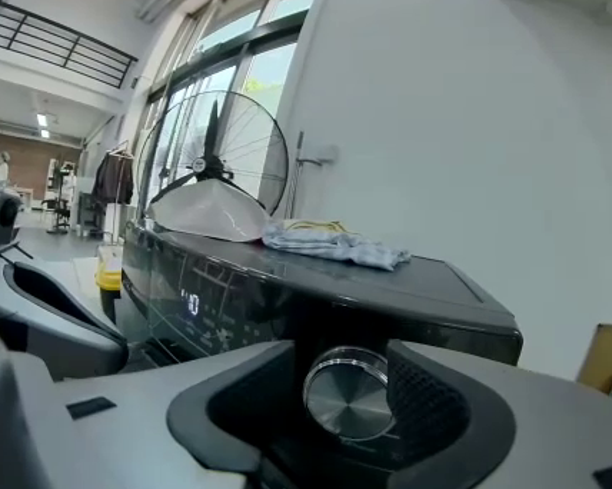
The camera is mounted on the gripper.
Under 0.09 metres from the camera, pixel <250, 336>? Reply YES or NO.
NO

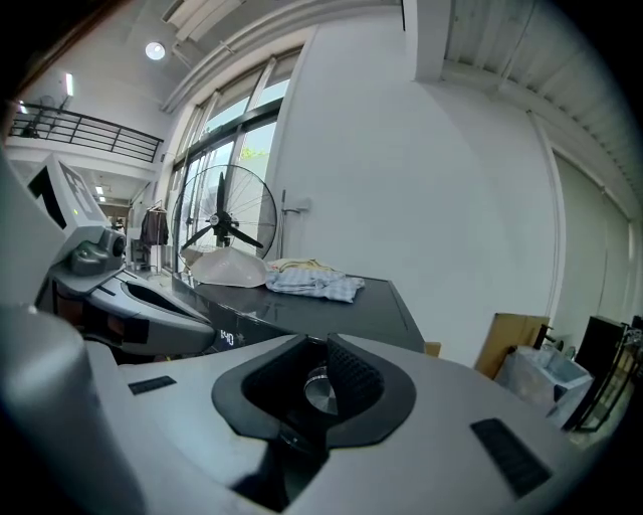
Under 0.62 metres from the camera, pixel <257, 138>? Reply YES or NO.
NO

